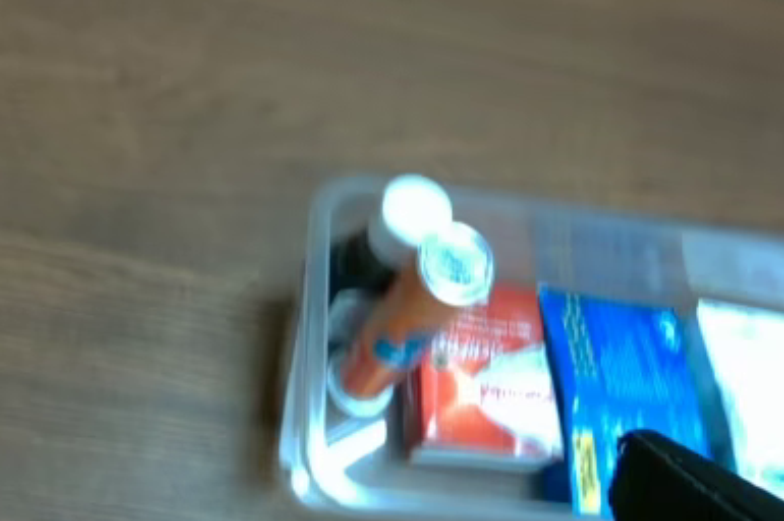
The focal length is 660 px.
[request] How far must the fingertips go to be at the blue box located at (624, 381)? No need to be exact. Tell me briefly.
[reply] I estimate 29 cm.
[request] I want to know the distance between the gripper fingertips and the dark bottle located at (369, 255). No need to be exact. Tell me briefly.
[reply] I estimate 19 cm.
